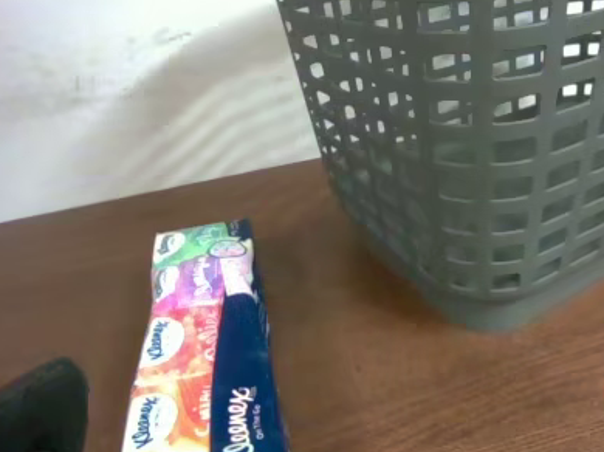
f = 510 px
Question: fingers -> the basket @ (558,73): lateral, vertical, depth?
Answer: Right: 0.088 m, then up: 0.026 m, then forward: 0.165 m.

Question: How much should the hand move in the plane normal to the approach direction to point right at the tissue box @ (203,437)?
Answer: Left: 0.076 m, then down: 0.125 m.

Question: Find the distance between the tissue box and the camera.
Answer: About 0.231 m.

